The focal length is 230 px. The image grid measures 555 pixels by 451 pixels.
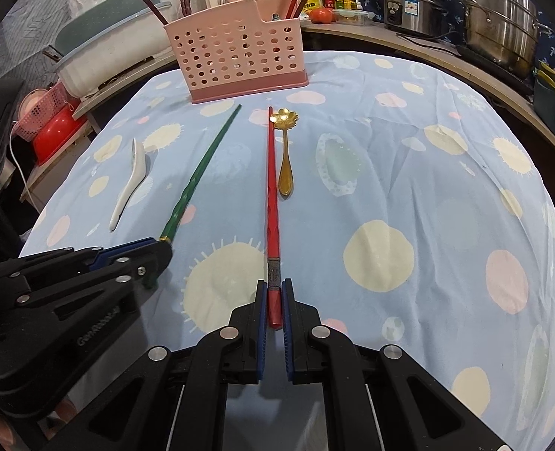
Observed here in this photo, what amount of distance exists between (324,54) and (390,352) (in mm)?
441

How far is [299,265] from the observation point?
0.14 meters

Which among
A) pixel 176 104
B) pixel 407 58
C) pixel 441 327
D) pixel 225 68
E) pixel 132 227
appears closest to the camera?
pixel 441 327

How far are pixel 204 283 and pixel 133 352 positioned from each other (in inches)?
2.77

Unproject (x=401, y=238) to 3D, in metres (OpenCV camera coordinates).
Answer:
(0.080, 0.008, 0.134)

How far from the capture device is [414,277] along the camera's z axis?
118 mm

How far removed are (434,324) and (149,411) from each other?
5.37 inches

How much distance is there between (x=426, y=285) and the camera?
0.11m

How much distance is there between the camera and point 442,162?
0.528 ft

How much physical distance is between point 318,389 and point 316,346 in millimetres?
46

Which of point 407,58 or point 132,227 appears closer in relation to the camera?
point 132,227

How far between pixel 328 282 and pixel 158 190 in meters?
0.17

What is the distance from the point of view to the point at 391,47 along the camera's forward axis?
1.396ft

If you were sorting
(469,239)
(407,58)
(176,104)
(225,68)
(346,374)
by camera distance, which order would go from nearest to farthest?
(346,374)
(469,239)
(225,68)
(176,104)
(407,58)

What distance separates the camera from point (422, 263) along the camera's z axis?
0.399 feet

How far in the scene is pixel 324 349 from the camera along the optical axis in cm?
6.8

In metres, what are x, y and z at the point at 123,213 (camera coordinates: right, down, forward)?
(-0.149, -0.013, 0.189)

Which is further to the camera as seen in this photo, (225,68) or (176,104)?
(176,104)

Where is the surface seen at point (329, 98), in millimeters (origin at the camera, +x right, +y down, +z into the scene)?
(64, -158, 252)

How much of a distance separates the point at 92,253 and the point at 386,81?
398mm

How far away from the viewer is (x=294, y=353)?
0.07 metres

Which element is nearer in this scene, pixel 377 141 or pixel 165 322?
pixel 165 322

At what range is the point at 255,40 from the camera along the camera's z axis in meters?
0.23
